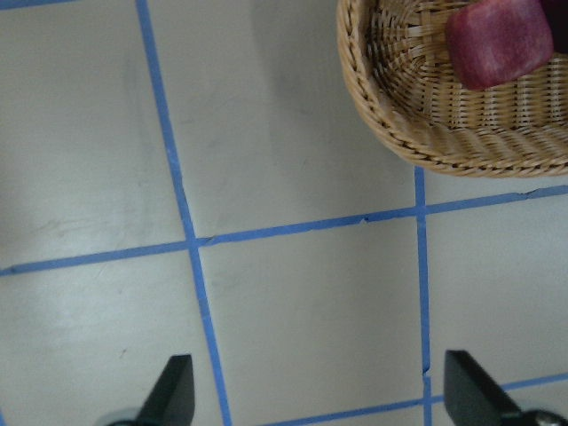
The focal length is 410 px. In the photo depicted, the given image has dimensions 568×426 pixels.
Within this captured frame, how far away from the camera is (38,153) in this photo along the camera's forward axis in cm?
37.7

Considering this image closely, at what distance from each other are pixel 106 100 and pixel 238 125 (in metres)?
0.119

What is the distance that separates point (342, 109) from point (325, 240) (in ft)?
0.431

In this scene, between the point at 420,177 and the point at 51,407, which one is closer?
the point at 420,177

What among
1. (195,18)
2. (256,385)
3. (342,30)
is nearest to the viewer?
(342,30)

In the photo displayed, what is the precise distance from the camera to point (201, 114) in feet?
1.248

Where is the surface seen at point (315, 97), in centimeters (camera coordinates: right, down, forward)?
(2.8, -11.0, 38.5)

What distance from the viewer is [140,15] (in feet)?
1.163

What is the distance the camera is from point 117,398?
45.2 cm

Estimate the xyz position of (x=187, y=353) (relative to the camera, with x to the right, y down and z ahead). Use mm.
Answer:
(-105, 150, 445)

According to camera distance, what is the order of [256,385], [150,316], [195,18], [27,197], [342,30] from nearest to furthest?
[342,30]
[195,18]
[27,197]
[150,316]
[256,385]

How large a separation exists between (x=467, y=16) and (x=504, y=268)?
0.872ft

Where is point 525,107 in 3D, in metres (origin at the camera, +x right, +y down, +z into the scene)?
(0.225, -0.100, 0.384)

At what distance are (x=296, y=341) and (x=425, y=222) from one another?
0.618 feet

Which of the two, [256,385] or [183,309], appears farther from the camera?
[256,385]

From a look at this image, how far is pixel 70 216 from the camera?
394mm

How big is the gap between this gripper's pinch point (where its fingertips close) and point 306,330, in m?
0.298

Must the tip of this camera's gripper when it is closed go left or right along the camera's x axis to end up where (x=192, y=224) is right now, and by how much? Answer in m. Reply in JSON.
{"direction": "left", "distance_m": 0.104}

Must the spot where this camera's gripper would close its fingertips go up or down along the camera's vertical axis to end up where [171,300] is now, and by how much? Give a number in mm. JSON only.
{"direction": "down", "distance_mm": 31}

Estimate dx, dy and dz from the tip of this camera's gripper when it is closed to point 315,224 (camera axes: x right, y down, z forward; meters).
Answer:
(0.019, -0.047, 0.258)

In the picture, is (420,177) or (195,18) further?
(420,177)

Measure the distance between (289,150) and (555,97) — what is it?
0.251 meters

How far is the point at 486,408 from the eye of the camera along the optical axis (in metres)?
0.113

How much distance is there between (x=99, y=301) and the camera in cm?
42.0

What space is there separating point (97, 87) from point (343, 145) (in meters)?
0.232

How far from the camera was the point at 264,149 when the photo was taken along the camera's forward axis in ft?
1.291

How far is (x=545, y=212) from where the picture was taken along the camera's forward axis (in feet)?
1.435
